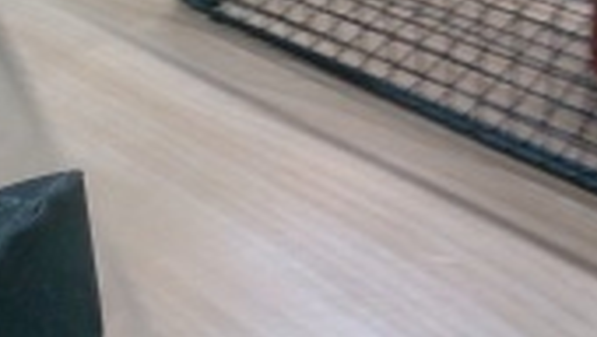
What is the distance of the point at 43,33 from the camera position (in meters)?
0.371

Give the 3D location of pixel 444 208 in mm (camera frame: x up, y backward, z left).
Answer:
(-13, -250, -49)

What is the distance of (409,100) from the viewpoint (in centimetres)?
28.2

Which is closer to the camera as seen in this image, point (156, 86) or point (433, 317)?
point (433, 317)

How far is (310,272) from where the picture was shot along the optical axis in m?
0.243

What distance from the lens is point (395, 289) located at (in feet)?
0.760

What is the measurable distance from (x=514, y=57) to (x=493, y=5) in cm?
2.9

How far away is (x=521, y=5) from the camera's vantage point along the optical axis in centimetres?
31.9

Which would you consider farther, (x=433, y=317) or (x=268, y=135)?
(x=268, y=135)

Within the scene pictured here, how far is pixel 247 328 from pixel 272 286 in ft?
0.052

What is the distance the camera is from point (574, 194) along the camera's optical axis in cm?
24.3

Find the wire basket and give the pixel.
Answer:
(402,89)

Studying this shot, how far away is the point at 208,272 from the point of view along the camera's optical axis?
0.251 meters

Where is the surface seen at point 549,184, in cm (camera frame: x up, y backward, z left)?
(-0.5, -24.9, -8.5)

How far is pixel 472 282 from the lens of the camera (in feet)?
0.748

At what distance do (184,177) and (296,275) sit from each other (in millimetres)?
65

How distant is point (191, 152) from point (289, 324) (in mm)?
89
